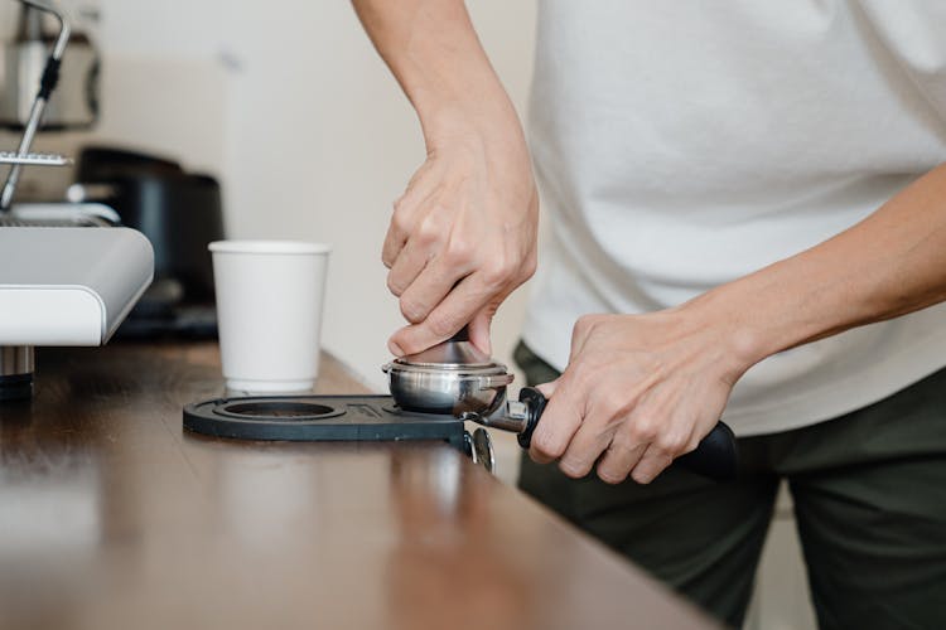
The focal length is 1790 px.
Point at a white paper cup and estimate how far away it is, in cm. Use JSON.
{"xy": [270, 313], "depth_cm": 110.6}
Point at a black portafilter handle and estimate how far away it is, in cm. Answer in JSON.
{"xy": [695, 460], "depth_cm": 103.5}
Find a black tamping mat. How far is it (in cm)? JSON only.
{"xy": [318, 418], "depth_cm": 93.5}
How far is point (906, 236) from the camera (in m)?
1.015
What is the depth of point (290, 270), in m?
1.108
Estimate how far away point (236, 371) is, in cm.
111.3
